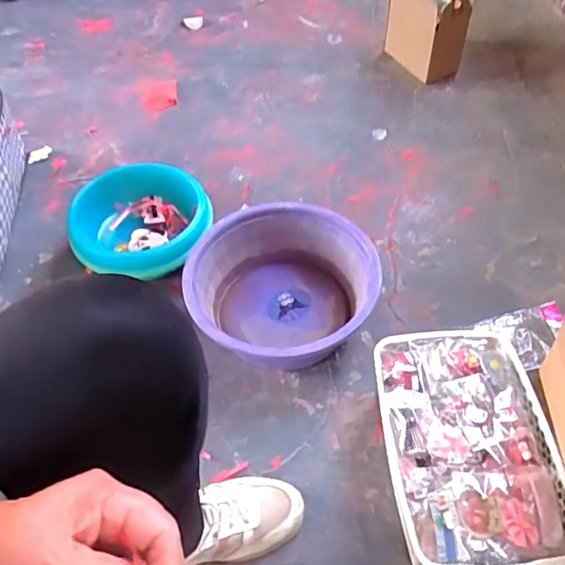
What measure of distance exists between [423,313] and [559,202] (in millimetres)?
379

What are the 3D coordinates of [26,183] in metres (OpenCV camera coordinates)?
(-0.554, -0.215, 1.178)

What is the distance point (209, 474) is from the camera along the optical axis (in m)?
0.751

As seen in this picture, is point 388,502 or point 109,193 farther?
point 109,193

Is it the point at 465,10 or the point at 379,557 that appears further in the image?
the point at 465,10

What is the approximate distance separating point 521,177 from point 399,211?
246 mm

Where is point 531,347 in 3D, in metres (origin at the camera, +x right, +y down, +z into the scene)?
(0.383, 0.100, 0.835)

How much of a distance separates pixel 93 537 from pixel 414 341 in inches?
22.02

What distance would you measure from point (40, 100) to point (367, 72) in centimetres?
84.3

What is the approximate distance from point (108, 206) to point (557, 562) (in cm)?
84.8

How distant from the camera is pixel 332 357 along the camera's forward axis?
857 millimetres

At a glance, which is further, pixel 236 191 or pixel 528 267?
pixel 236 191

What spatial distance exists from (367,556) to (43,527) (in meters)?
0.519

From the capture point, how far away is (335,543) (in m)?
0.683

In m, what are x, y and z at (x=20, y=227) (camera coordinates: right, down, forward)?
(-0.528, -0.110, 1.097)

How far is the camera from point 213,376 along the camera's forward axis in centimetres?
82.7

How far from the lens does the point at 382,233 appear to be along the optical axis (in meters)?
1.014

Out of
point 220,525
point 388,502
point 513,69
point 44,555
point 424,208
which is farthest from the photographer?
point 513,69

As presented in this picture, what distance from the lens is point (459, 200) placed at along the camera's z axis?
1.035 m

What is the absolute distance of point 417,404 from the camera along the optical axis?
0.694 metres

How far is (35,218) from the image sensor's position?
1110 millimetres

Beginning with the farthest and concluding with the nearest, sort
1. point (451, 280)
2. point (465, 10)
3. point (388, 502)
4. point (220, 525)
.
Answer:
point (465, 10) > point (451, 280) > point (388, 502) > point (220, 525)

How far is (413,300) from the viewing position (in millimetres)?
912
